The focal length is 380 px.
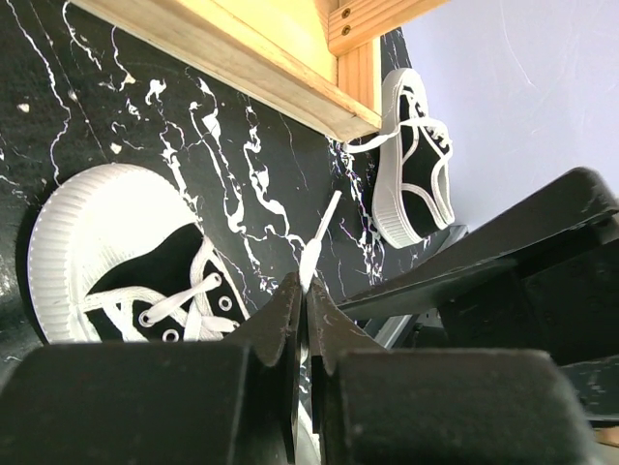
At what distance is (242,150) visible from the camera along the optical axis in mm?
313

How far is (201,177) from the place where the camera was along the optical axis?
28.1cm

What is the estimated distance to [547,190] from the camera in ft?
0.487

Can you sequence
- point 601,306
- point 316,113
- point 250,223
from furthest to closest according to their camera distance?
point 316,113
point 250,223
point 601,306

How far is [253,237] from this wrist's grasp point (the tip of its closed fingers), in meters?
0.173

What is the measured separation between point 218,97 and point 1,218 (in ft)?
0.561

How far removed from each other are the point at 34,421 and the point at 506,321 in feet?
0.594

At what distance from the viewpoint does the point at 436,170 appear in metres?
0.420

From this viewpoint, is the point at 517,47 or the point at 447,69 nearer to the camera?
the point at 517,47

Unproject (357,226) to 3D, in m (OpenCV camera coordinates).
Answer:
(0.053, -0.011, 0.435)

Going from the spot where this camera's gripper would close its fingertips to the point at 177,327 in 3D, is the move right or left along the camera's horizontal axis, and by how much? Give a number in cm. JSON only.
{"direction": "left", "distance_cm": 6.9}

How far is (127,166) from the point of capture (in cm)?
20.5

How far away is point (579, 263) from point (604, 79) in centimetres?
52.3

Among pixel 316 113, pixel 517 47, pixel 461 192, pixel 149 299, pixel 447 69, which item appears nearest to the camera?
pixel 149 299

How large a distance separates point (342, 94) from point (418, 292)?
0.760 feet

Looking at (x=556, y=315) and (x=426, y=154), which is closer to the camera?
(x=556, y=315)

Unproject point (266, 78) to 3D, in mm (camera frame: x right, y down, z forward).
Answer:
(-35, -124, 298)

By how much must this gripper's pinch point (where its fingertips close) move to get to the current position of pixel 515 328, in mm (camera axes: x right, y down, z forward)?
(94, 22, 18)

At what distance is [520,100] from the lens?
0.576m

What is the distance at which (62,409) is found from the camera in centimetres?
3.1

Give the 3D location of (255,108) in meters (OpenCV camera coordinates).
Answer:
(-0.048, -0.111, 0.329)

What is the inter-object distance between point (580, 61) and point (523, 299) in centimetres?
52.6

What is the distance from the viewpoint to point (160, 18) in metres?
0.234

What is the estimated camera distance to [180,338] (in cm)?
20.1

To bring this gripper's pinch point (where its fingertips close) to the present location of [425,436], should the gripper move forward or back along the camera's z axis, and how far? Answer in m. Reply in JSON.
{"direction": "back", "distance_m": 0.116}

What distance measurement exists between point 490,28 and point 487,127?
0.146m
